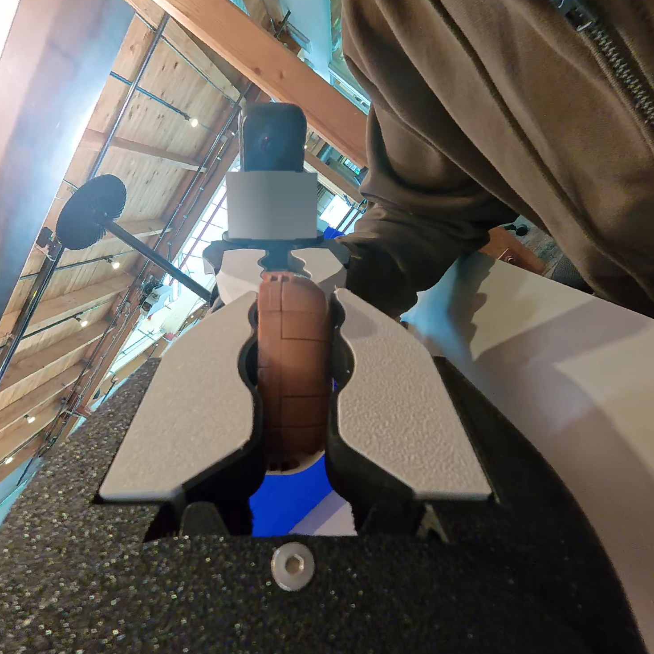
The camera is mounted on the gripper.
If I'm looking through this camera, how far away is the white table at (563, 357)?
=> It's roughly 24.5 cm from the lens.
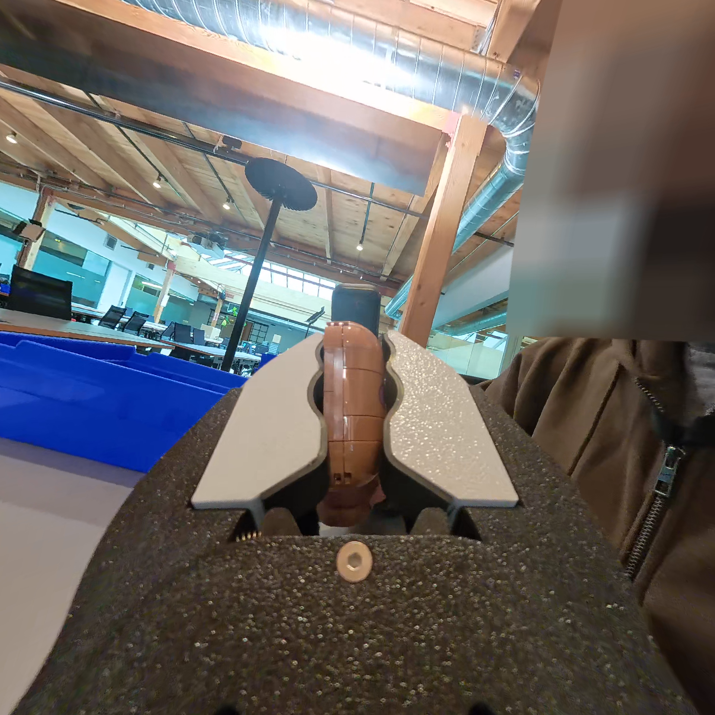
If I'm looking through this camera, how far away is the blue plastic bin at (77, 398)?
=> It's roughly 30.8 cm from the lens.
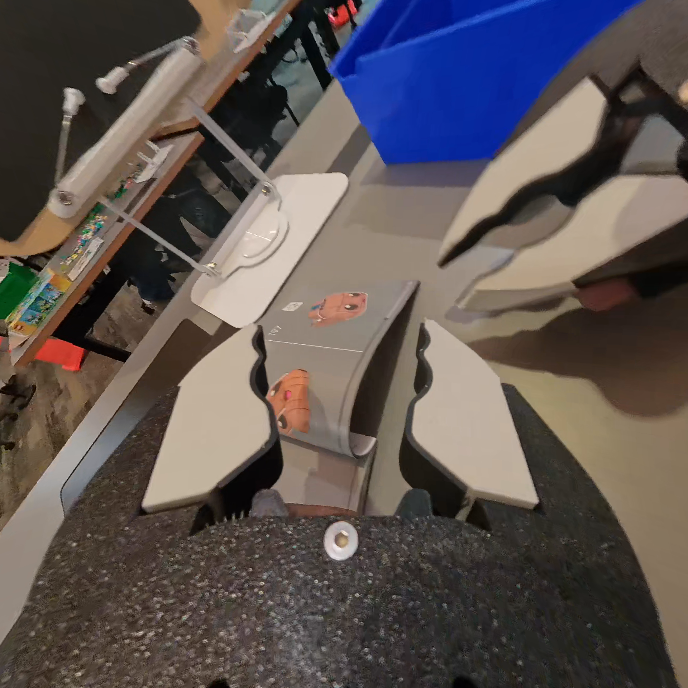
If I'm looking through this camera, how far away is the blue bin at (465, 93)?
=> It's roughly 21.9 cm from the lens.
